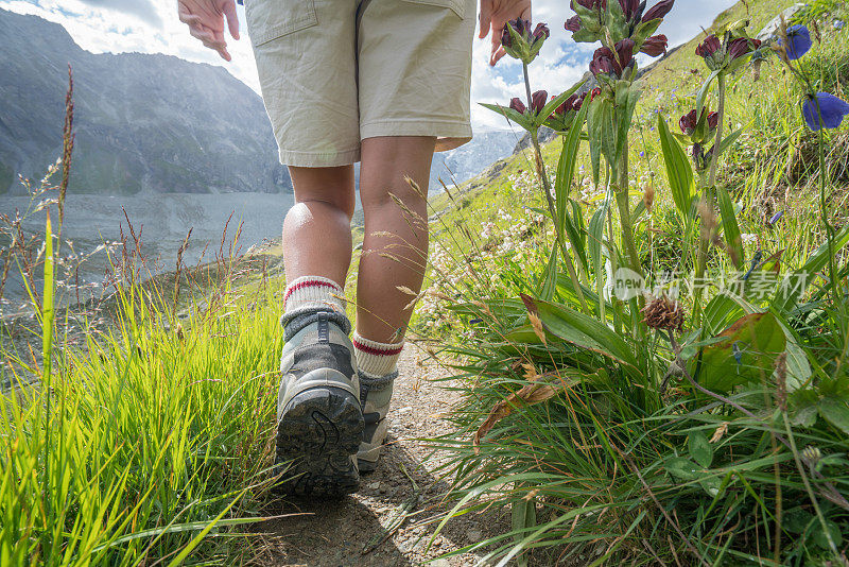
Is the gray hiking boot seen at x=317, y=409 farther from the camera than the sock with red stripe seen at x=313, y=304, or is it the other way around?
The sock with red stripe is further away.

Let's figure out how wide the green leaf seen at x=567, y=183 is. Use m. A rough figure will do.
I'd estimate 0.02 m.

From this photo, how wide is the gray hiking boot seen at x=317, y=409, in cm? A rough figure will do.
Close to 10 cm.

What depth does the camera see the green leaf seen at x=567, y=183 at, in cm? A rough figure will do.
Roughly 60 cm.

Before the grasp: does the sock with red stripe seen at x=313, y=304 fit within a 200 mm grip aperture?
yes

